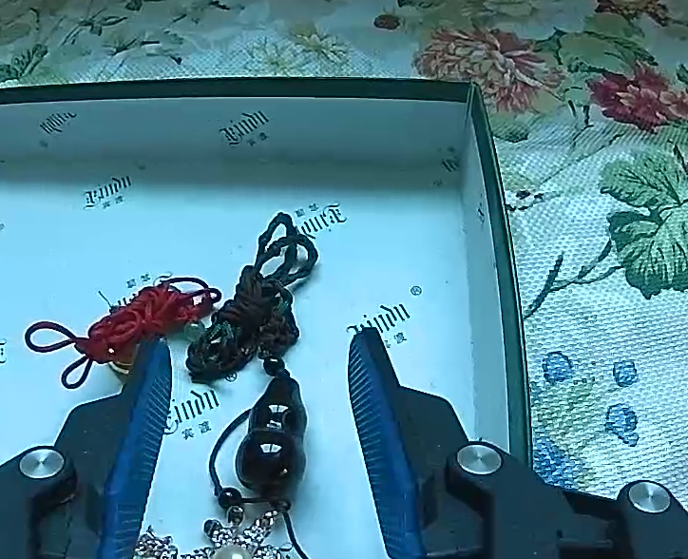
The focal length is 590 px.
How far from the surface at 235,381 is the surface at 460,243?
0.081 m
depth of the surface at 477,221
0.169 m
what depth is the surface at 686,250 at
0.182 m
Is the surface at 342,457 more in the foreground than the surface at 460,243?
yep
